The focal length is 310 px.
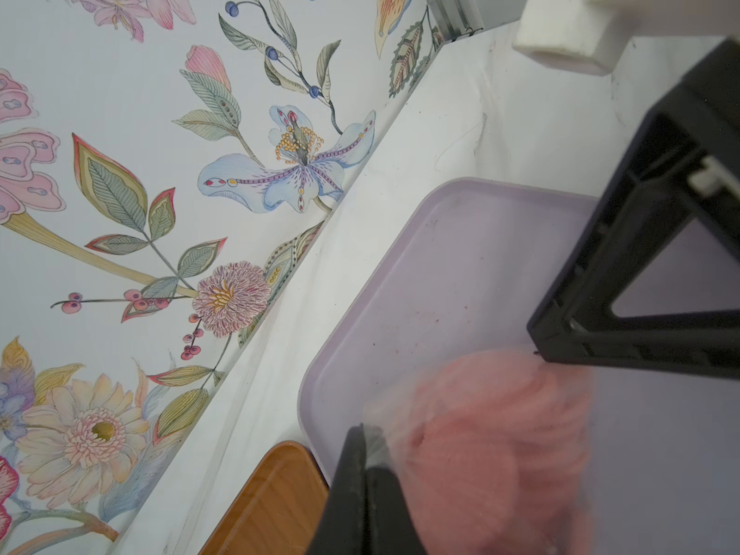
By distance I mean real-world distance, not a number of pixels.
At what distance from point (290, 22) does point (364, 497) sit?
0.41 m

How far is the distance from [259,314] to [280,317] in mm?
71

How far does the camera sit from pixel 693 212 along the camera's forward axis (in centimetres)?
6.6

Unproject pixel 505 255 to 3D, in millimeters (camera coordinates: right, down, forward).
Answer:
(89, -14, 206)

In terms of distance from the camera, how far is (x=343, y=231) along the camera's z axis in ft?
1.14

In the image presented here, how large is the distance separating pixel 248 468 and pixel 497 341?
0.746 ft

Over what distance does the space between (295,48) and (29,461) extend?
476 mm

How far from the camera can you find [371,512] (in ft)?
0.21

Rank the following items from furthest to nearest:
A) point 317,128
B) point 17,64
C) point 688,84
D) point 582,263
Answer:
1. point 317,128
2. point 17,64
3. point 582,263
4. point 688,84

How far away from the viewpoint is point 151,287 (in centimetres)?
32.0

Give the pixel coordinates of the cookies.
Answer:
(479, 432)

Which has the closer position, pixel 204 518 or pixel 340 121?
pixel 204 518

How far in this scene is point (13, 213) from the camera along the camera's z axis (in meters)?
0.25

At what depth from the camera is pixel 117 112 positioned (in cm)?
27.2

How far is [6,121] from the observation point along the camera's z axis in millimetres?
236

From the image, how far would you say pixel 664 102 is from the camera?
0.06 meters

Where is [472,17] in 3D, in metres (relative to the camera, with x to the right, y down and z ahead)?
(0.143, -0.340, 0.429)

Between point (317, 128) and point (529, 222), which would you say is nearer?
point (529, 222)
